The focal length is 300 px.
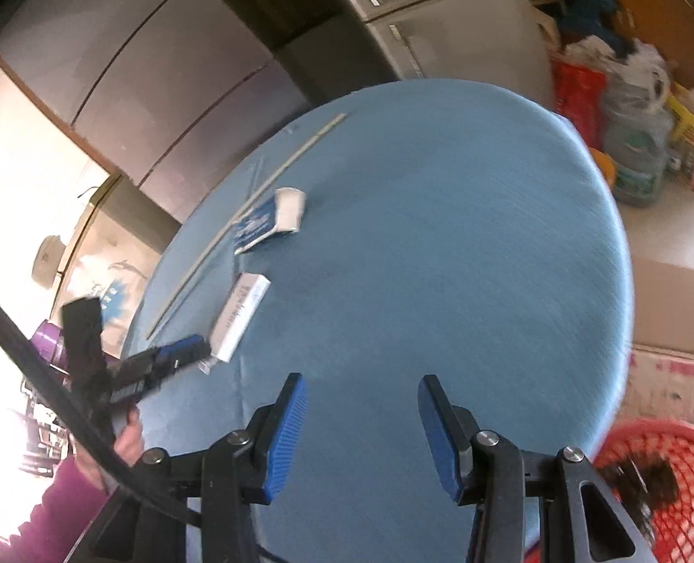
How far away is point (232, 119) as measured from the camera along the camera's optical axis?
67.5cm

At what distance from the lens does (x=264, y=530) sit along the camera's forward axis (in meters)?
0.172

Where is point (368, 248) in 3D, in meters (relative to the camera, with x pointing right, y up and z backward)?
(0.020, 0.030, -0.272)

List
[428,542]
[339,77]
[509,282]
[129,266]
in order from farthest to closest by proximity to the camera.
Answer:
1. [339,77]
2. [129,266]
3. [509,282]
4. [428,542]

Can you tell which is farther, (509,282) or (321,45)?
(321,45)

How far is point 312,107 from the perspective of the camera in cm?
69.7

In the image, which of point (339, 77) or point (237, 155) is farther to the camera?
point (339, 77)

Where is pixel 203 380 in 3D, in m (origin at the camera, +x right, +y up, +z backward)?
(-0.168, -0.112, -0.307)

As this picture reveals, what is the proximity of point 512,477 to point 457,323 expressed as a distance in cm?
14.4

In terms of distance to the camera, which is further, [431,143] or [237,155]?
[237,155]

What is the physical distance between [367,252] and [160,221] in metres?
1.145

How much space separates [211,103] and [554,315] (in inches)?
32.81

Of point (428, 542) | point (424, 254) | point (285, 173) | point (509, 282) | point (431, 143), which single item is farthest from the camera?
point (285, 173)

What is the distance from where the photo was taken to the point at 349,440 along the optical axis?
184mm

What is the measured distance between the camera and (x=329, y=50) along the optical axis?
3.495ft

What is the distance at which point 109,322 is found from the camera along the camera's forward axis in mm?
1213

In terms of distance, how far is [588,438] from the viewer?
0.106 m

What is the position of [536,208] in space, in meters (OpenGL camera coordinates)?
(0.148, 0.060, -0.199)

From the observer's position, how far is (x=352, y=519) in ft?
0.494

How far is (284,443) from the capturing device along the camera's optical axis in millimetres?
81

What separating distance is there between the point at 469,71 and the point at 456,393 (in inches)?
33.87

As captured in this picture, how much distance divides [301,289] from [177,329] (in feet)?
0.841

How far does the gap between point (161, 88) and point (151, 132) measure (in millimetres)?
132
